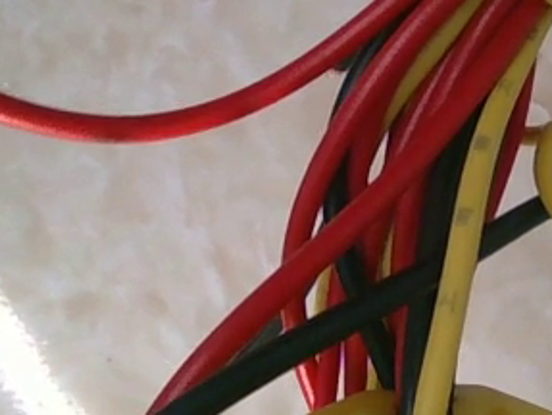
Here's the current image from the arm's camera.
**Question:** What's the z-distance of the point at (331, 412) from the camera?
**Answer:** The camera is 85 mm from the point at (331, 412).

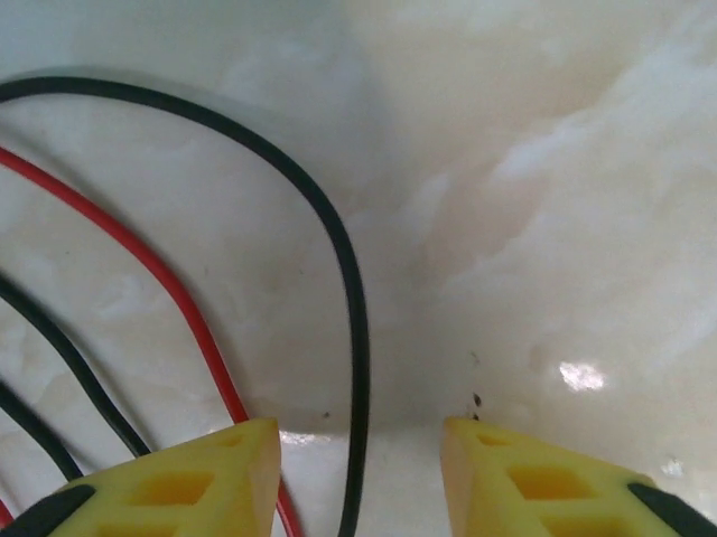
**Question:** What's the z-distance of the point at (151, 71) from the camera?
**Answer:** The camera is 84 mm from the point at (151, 71).

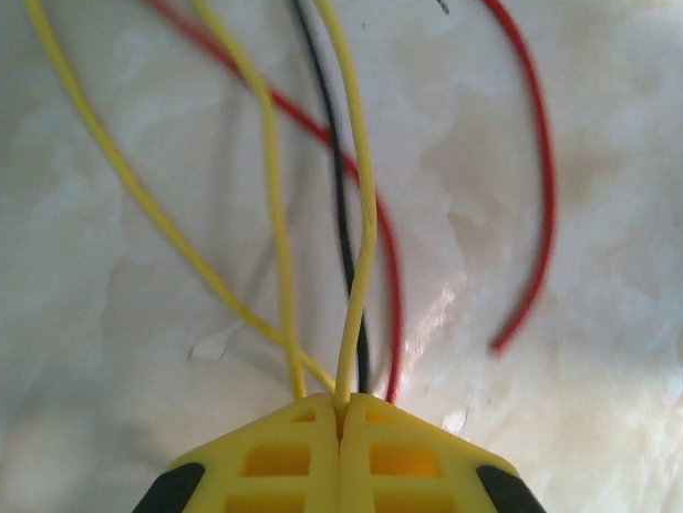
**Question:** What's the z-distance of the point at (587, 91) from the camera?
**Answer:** The camera is 136 mm from the point at (587, 91).

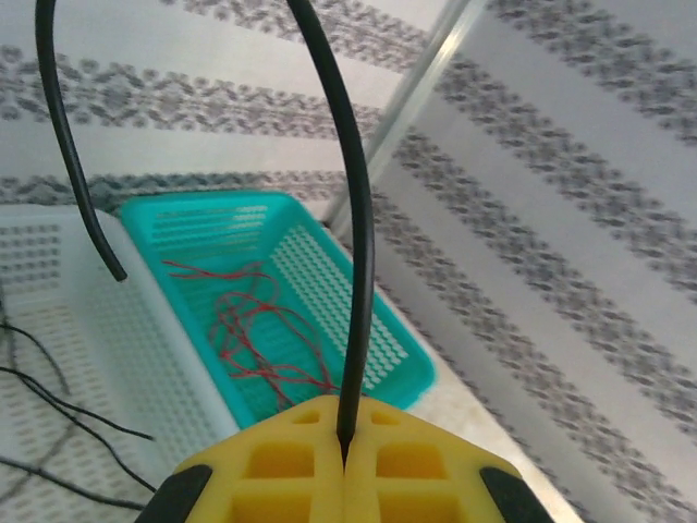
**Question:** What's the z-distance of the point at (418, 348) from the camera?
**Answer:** The camera is 534 mm from the point at (418, 348).

